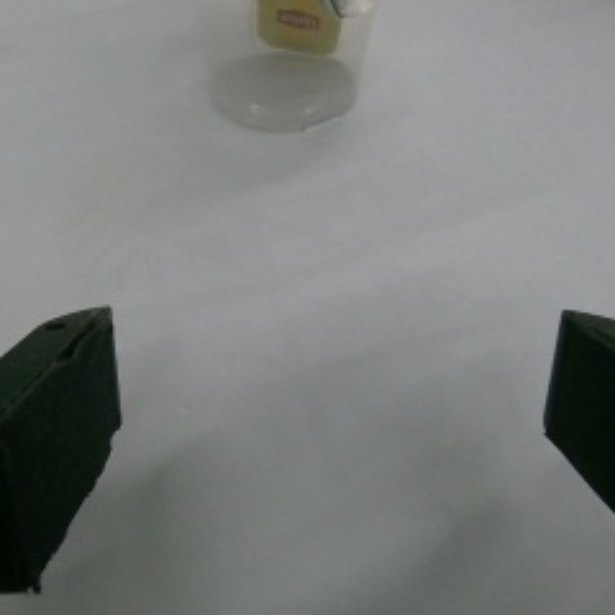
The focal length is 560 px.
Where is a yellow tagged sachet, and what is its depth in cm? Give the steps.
Pixel: (293, 34)
Edges: (257, 28), (339, 28)
Size in the image = 339 - 257 = 82 px
Real size: about 2.8 cm
Depth = focal length * real size / size in the image = 560 * 2.8 / 82 = 19.1 cm
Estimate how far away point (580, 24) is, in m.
0.215
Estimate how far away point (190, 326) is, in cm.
13.6
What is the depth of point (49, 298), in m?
0.140
